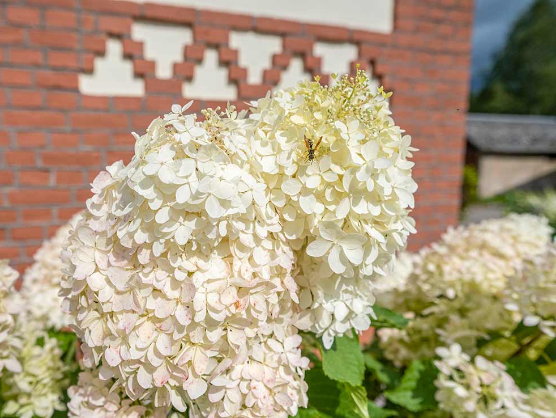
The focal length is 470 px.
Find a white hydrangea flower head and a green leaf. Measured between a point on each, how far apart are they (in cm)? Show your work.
White hydrangea flower head: pixel (335, 193), depth: about 33.2 cm
Green leaf: pixel (416, 387), depth: about 49.9 cm
Difference across the image: about 23.4 cm
Depth difference = 49.9 - 33.2 = 16.7 cm
Straight-line distance = sqrt(difference across the image^2 + depth difference^2) = sqrt(23.4^2 + 16.7^2) = 28.7 cm
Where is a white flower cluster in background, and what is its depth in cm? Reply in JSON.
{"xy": [35, 372], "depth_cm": 48.0}
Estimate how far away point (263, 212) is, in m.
0.32
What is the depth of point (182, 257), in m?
0.32
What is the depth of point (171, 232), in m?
0.31
